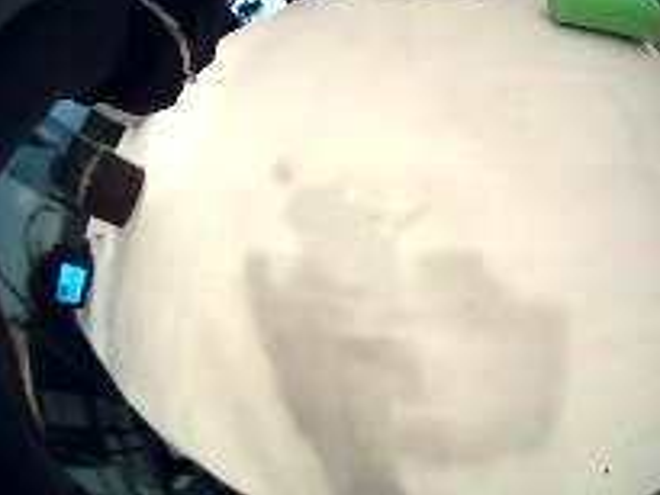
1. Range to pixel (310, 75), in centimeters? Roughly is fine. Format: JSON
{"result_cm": 22}
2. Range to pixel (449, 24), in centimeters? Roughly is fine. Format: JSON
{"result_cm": 16}
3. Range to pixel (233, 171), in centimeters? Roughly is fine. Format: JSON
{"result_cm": 22}
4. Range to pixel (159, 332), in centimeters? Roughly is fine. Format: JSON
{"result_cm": 22}
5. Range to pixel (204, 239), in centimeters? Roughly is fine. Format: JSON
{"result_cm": 21}
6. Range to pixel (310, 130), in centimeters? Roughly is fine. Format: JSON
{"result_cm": 19}
